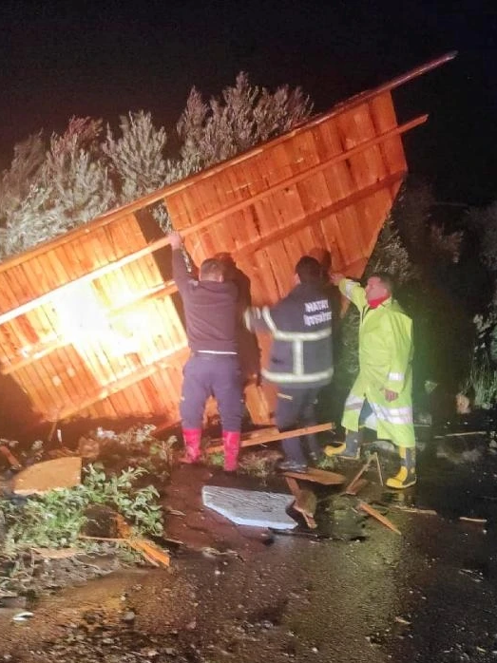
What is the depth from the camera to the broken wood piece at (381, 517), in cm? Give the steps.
Opposite edges: (357, 503), (401, 532)
Real size across the view: about 42.8 cm
Size in pixels = sqrt((401 - 357)^2 + (532 - 503)^2) = 53 px
Focal length: about 660 px
Distance = focal length * real size / size in pixels = 660 * 42.8 / 53 = 533.0 cm
